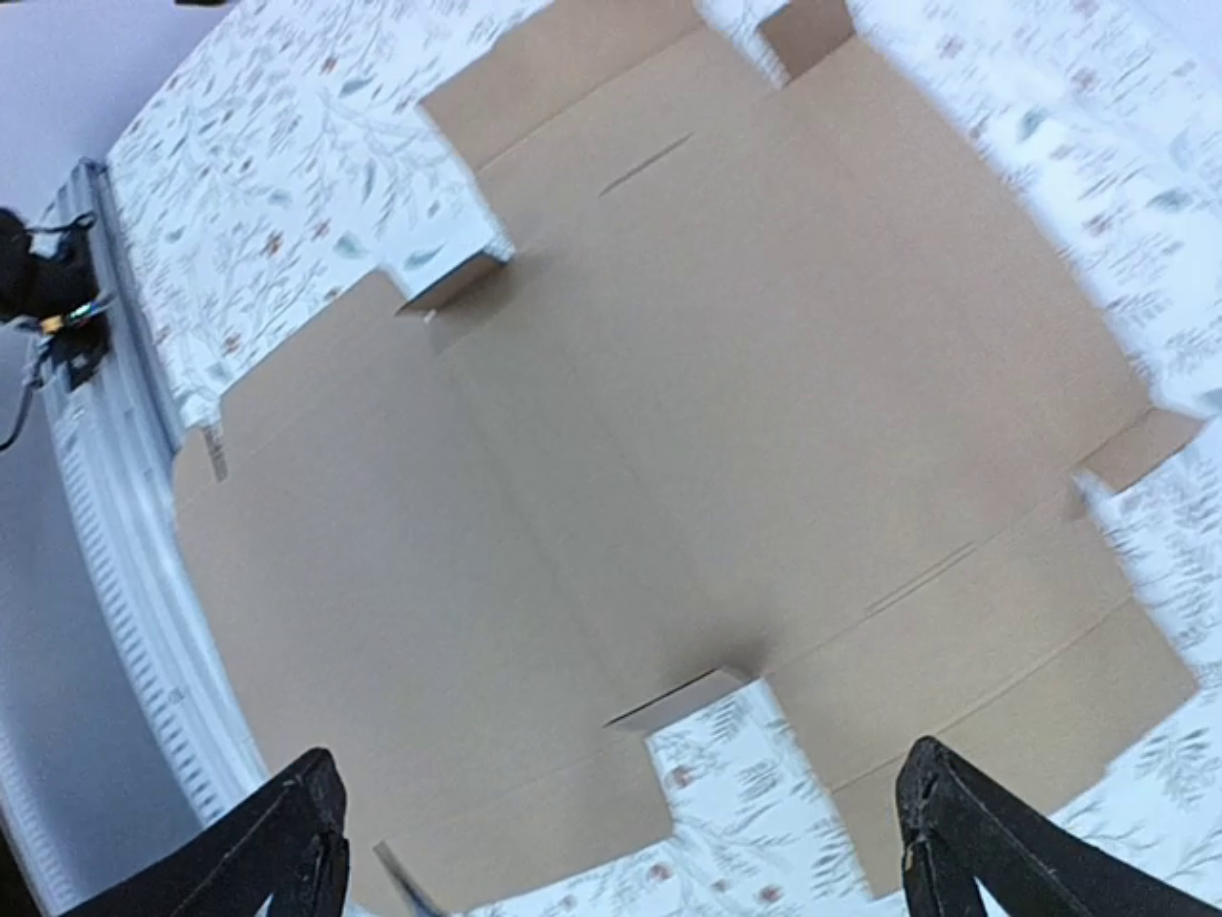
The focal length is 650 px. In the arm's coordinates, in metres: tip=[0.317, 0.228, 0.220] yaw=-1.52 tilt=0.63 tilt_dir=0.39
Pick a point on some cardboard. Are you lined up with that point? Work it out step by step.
Cardboard: pixel (766, 415)
Spot straight below the gripper: (725, 632)
Error right in the image ≈ 0.024 m
Error up in the image ≈ 0.102 m
Image right, in the arm's axes = (cos(yaw), sin(yaw)) = (cos(-1.52), sin(-1.52)) = (0.051, -0.999)
Image up, in the arm's axes = (-sin(yaw), cos(yaw)) = (0.999, 0.051)
Move = error right × image right + error up × image up = 0.024 × (0.051, -0.999) + 0.102 × (0.999, 0.051) = (0.103, -0.019) m
Target = tip + move = (0.317, 0.228) + (0.103, -0.019) = (0.420, 0.209) m
Distance to move = √(0.103² + (-0.019)²) = 0.105 m
Lined up (within 0.02 m)? 0.105 ≥ 0.02, so no
